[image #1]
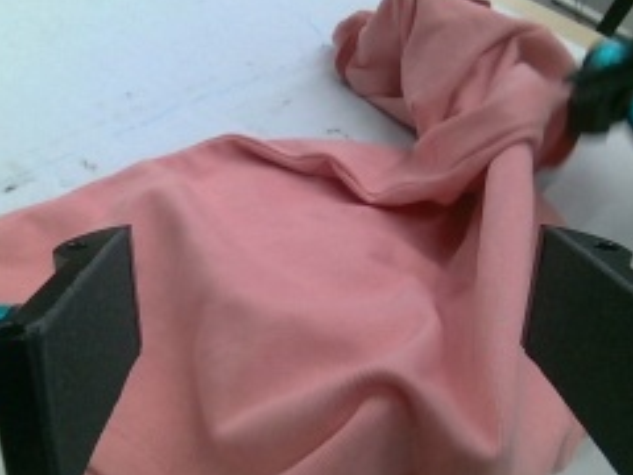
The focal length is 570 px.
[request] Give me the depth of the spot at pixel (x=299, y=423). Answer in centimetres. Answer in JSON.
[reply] {"result_cm": 15.4}
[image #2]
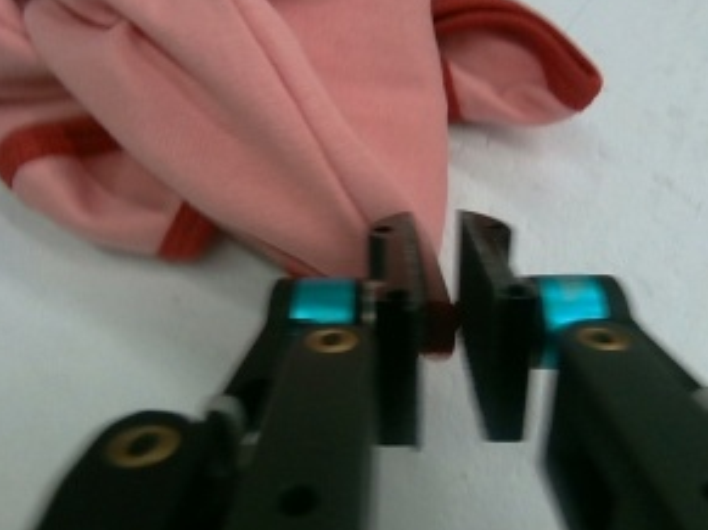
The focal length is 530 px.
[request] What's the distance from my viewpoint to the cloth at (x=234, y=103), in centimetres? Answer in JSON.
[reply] {"result_cm": 10.7}
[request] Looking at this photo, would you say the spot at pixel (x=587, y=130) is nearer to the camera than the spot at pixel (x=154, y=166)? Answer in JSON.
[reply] {"result": false}
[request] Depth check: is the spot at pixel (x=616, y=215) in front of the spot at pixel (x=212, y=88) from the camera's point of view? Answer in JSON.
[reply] {"result": false}
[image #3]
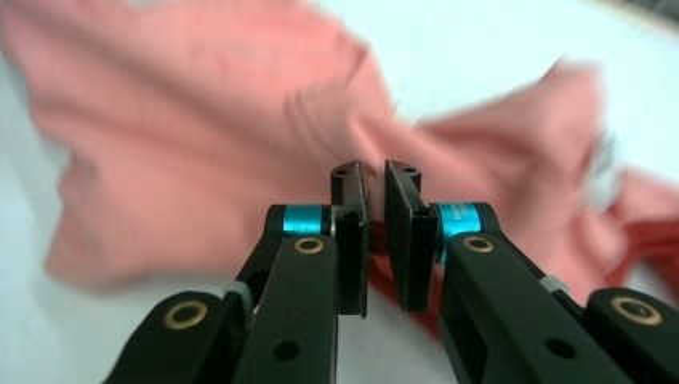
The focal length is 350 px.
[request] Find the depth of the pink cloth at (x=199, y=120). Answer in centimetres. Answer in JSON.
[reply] {"result_cm": 16.2}
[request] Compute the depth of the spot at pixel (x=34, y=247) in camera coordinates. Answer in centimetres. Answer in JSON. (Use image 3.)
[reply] {"result_cm": 13.9}
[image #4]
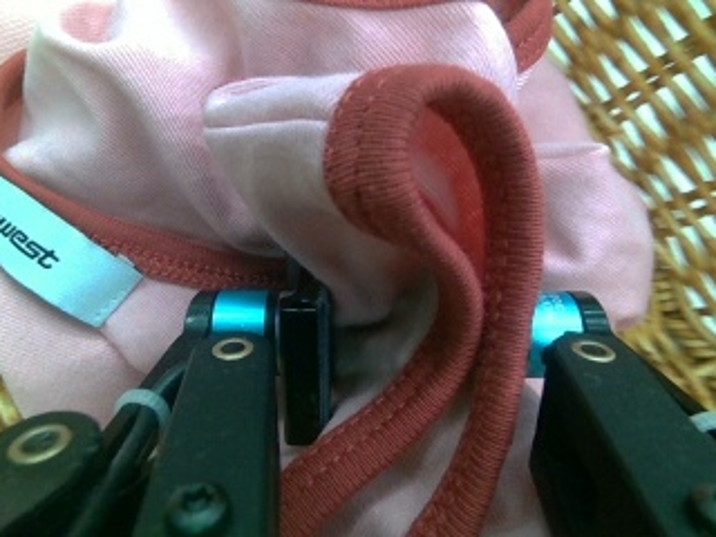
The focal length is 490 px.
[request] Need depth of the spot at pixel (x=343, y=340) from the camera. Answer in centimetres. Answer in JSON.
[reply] {"result_cm": 10.0}
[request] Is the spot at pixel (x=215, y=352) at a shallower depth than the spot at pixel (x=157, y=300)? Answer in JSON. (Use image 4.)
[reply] {"result": true}
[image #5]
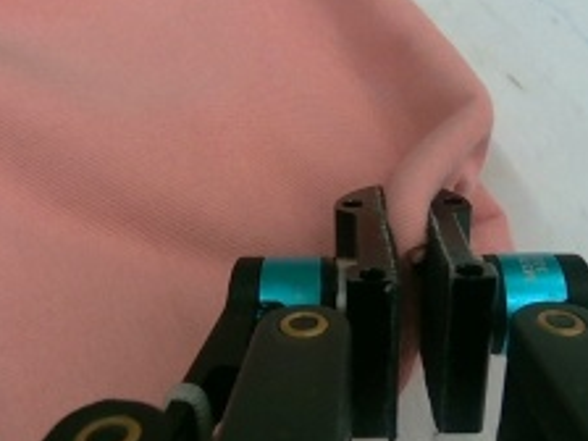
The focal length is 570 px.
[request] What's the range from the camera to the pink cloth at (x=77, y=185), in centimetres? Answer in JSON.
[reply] {"result_cm": 13.8}
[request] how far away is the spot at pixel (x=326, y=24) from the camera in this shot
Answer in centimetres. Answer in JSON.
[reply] {"result_cm": 15.7}
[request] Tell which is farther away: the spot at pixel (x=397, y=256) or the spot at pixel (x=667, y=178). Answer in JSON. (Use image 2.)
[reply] {"result": "spot at pixel (x=667, y=178)"}
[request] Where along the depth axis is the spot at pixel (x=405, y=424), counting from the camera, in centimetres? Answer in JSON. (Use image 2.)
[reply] {"result_cm": 8.2}
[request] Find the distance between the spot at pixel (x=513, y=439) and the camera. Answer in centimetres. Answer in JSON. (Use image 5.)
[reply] {"result_cm": 7.2}
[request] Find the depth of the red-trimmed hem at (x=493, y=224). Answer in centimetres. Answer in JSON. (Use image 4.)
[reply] {"result_cm": 8.1}
